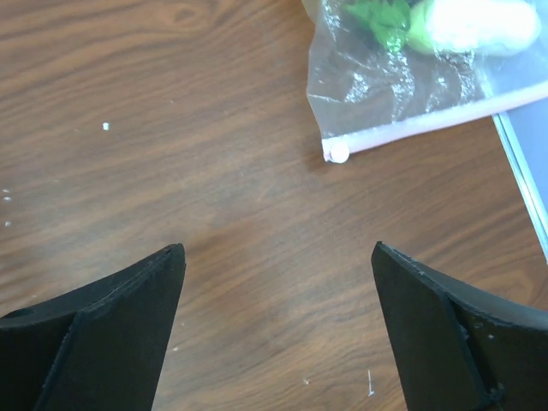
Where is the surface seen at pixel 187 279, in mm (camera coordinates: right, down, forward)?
(-79, 59, 287)

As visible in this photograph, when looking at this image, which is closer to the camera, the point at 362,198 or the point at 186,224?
the point at 186,224

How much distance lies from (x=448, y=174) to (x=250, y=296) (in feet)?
0.742

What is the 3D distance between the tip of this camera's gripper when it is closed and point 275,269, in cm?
15.5

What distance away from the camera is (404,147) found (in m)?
0.326

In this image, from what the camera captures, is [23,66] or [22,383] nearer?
[22,383]

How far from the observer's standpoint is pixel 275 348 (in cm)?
29.8

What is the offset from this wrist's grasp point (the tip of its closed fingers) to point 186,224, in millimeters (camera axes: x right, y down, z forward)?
(-79, -6, 138)

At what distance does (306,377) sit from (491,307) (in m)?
0.261

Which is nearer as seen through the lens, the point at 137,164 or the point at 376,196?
the point at 137,164

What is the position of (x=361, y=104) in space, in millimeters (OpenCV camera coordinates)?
(68, -90, 283)

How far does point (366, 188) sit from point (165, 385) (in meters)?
0.247

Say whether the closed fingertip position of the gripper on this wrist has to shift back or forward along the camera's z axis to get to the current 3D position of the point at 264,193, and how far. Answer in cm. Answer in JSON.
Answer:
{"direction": "forward", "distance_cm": 15.1}

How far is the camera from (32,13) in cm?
27.1

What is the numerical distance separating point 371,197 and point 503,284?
0.169m

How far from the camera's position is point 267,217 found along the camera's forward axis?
30.0 centimetres

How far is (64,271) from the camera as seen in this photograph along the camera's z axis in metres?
0.270

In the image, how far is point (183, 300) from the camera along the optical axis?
285 mm

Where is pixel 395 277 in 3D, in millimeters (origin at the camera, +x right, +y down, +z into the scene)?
(42, 24, 123)

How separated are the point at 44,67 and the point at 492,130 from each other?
1.375 ft

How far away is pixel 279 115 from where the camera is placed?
30.5 centimetres

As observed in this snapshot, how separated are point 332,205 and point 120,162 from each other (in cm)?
18.8

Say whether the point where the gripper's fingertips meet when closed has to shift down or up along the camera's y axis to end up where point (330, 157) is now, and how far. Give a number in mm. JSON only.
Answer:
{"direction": "up", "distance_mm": 62}

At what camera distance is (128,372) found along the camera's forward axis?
9.6cm

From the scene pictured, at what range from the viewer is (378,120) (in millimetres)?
285
